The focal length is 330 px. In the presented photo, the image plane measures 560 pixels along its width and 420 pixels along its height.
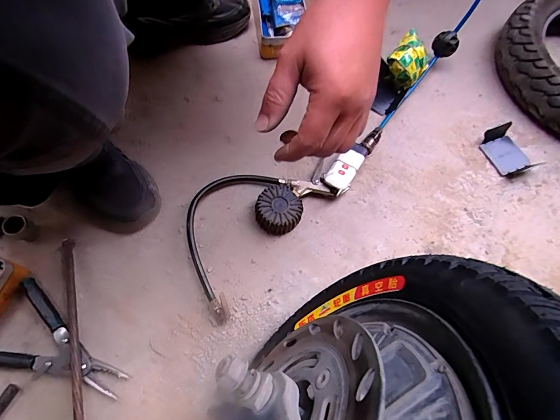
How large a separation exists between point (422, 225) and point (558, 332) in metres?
0.369

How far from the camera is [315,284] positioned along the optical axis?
1.640 ft

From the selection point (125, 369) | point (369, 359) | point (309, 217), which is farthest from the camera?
point (309, 217)

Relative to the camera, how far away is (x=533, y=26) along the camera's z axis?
0.613m

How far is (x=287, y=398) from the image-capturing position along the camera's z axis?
23.6 cm

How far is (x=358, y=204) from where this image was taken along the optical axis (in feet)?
1.825

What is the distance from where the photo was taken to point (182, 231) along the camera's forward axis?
0.513 meters

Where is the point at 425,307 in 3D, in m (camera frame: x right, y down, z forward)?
(0.119, 0.080, 0.281)

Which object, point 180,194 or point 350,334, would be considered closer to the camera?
point 350,334

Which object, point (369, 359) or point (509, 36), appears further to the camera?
point (509, 36)

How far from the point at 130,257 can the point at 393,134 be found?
495 mm

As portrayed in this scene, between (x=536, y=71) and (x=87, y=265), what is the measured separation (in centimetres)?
79.9

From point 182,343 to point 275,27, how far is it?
0.578 meters

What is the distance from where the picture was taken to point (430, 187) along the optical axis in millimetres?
575

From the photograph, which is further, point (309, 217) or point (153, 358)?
point (309, 217)

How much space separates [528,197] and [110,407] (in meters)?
0.705

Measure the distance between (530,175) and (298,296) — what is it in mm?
446

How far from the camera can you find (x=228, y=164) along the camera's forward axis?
0.566 m

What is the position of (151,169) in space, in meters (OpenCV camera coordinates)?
(-0.216, -0.067, 0.549)

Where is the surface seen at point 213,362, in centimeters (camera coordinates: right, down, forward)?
(-9.1, 20.6, 44.7)

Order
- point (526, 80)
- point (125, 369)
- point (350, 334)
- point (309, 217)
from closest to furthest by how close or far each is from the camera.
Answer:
point (350, 334) < point (125, 369) < point (309, 217) < point (526, 80)

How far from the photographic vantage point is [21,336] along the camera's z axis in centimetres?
43.4

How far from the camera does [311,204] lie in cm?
54.6
